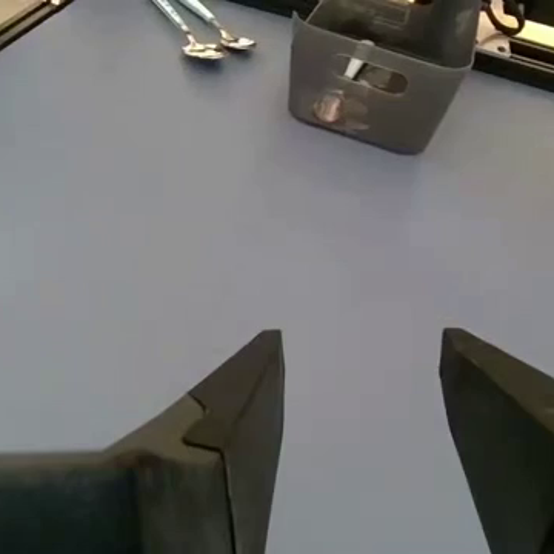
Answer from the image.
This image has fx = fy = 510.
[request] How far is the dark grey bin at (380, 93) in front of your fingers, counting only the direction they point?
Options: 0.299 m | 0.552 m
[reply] 0.299 m
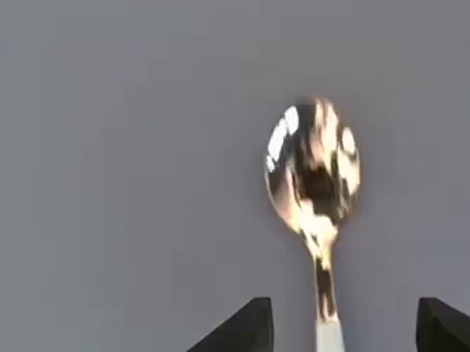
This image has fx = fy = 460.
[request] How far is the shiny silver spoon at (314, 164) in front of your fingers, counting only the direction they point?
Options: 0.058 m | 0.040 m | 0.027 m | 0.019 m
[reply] 0.058 m
